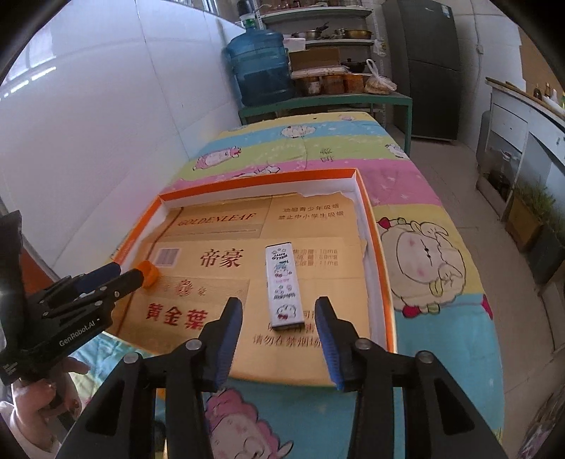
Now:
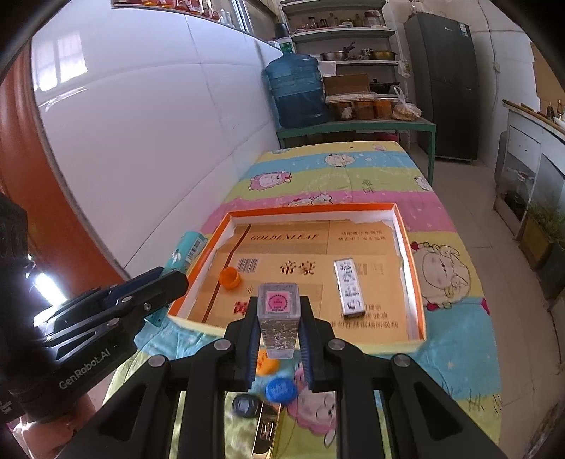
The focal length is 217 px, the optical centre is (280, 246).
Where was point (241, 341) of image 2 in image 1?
on the gripper
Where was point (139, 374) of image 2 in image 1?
on the gripper
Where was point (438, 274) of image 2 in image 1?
[420, 262]
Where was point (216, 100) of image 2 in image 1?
[162, 78]
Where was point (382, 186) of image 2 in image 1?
[344, 154]
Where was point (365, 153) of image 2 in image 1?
[329, 123]
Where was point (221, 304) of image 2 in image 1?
[137, 307]
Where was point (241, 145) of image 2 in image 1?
[192, 125]
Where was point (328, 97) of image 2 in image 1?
[294, 72]
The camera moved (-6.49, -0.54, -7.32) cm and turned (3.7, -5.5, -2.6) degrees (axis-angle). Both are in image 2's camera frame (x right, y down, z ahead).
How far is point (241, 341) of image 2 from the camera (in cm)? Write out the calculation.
In image 1: it moves with the camera, so can't triangulate
Estimated depth ≈ 8.2 cm
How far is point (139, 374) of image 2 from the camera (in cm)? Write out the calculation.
In image 1: it moves with the camera, so can't triangulate
Estimated depth ≈ 5.5 cm
